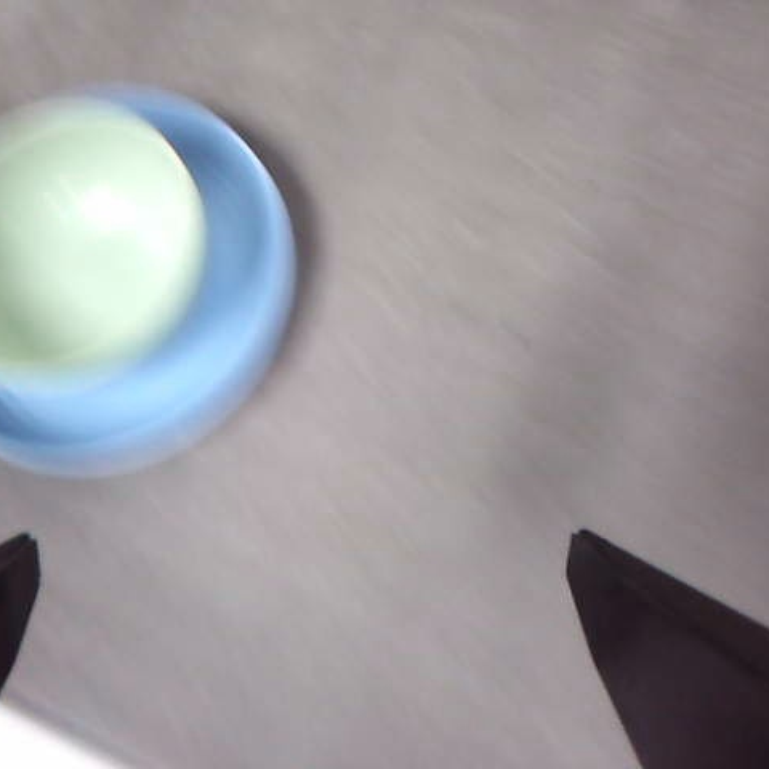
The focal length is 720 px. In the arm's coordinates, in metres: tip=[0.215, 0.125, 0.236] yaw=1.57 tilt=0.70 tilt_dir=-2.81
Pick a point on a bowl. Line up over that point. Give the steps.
Bowl: pixel (63, 234)
Going straight down, the gripper lands at: (426, 582)
Error right in the image ≈ -0.186 m
Error up in the image ≈ 0.180 m
Image right, in the arm's axes = (cos(yaw), sin(yaw)) = (cos(1.57), sin(1.57)) = (0.001, 1.000)
Image up, in the arm's axes = (-sin(yaw), cos(yaw)) = (-1.000, 0.001)
Move = error right × image right + error up × image up = -0.186 × (0.001, 1.000) + 0.180 × (-1.000, 0.001) = (-0.180, -0.186) m
Target = tip + move = (0.215, 0.125) + (-0.180, -0.186) = (0.035, -0.061) m
Distance to move = √((-0.180)² + (-0.186)²) = 0.259 m
Lined up before the move (within 0.02 m)? 0.259 ≥ 0.02, so no
